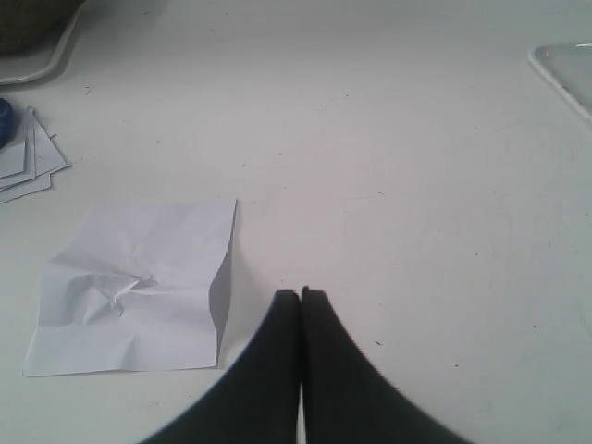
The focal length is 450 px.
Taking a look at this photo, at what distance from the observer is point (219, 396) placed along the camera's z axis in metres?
0.07

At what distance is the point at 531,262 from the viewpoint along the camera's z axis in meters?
0.29

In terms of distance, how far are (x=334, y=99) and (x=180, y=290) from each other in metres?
0.25

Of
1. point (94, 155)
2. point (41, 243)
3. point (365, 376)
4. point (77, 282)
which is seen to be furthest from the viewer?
point (94, 155)

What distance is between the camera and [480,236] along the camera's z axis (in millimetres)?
305

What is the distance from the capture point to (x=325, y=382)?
2.97 inches

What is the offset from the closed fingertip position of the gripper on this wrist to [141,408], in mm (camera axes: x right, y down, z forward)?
(-78, 71, 109)

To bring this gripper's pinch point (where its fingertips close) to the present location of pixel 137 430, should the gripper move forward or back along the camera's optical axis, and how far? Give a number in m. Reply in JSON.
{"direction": "forward", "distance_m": 0.102}

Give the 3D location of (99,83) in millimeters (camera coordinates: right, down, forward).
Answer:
(-195, -117, 458)

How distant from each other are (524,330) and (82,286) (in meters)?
0.25

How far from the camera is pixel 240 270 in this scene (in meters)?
0.29

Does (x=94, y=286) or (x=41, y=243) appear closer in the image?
(x=94, y=286)

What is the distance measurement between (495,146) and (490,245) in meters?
0.11

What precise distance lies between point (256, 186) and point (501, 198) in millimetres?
179

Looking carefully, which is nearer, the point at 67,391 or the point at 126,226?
the point at 67,391

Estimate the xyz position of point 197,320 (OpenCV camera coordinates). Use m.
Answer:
(-0.054, 0.066, 0.252)

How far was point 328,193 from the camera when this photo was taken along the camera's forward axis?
33.7 centimetres

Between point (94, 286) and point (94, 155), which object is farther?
point (94, 155)

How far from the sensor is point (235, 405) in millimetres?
68

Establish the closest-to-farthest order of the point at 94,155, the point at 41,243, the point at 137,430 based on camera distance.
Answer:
the point at 137,430
the point at 41,243
the point at 94,155

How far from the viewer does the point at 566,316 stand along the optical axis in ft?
0.85

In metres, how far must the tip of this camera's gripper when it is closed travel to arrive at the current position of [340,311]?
0.15

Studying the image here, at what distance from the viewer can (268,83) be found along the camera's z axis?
0.45 metres

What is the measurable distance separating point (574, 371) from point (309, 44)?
40.0cm

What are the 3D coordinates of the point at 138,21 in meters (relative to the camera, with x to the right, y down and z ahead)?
(-0.191, -0.220, 0.562)

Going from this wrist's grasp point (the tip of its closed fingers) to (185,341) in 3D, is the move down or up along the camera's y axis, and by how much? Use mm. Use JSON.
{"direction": "down", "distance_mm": 45}

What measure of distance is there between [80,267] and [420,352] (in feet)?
0.67
